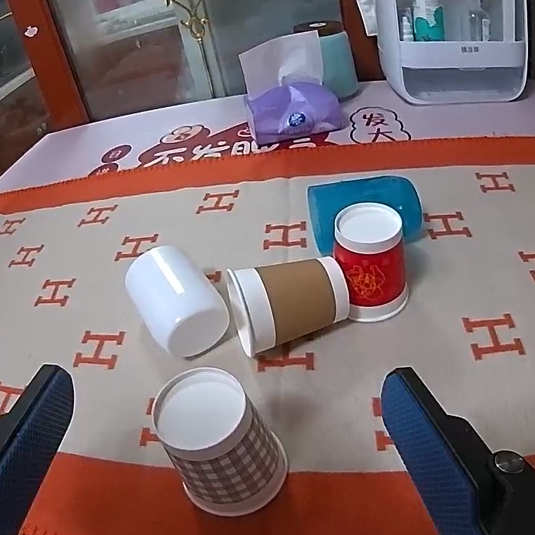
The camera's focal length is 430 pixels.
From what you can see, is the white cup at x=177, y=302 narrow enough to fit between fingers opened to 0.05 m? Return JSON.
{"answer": false}
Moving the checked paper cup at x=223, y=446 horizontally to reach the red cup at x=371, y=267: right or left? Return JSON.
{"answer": "right"}
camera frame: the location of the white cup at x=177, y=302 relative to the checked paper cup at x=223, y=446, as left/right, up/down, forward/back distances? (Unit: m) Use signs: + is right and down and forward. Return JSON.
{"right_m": -0.037, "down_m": -0.062, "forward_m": 0.132}
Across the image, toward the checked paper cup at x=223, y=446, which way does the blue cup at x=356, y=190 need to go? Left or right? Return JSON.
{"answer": "left"}
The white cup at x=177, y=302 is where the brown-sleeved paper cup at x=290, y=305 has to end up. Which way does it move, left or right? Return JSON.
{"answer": "left"}
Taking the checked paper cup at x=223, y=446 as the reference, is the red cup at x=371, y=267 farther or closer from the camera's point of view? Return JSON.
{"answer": "farther"}
